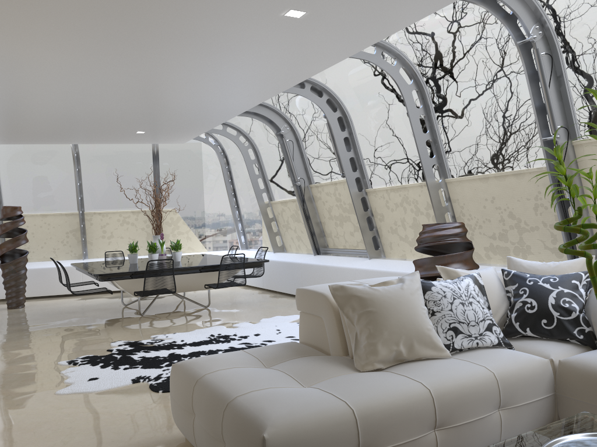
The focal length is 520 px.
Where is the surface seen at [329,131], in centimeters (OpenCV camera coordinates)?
(44, -130, 729)

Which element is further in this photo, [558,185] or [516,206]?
[516,206]

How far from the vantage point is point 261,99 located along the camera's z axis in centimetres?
664

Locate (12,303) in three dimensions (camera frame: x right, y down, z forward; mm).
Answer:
(-5036, 1412, 9105)

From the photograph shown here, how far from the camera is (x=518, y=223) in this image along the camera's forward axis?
17.7 ft

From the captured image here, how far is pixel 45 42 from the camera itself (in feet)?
14.2

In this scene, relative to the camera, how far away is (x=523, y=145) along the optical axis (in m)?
5.12

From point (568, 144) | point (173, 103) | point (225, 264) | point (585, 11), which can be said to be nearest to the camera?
point (585, 11)

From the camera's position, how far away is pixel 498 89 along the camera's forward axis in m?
5.15

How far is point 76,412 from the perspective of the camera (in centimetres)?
375

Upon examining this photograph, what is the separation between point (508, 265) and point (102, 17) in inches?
141

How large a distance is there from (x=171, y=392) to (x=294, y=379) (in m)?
0.89

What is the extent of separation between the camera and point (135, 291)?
6967 millimetres

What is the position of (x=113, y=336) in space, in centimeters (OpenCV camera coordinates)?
(-228, 139, 636)

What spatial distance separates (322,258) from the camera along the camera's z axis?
847 cm

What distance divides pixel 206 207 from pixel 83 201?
255 cm

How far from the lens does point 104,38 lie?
427 centimetres

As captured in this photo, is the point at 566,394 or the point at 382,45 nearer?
the point at 566,394

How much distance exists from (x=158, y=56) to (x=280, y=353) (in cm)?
305

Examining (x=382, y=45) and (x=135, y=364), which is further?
(x=382, y=45)

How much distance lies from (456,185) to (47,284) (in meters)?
8.35

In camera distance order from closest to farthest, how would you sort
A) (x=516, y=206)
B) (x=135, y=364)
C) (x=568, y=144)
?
(x=568, y=144), (x=135, y=364), (x=516, y=206)

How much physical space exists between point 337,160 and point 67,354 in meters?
4.21
